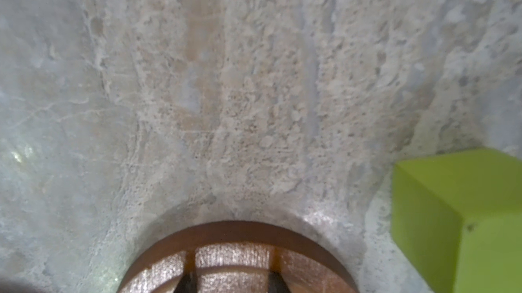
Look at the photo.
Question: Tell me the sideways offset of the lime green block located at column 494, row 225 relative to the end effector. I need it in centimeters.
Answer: right 6.4 cm

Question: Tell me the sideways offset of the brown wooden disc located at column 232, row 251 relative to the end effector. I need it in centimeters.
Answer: right 0.1 cm

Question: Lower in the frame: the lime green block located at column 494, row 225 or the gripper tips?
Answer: the gripper tips

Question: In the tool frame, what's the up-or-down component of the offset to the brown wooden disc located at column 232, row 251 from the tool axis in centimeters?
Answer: up 1.4 cm

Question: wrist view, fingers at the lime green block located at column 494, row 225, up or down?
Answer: up

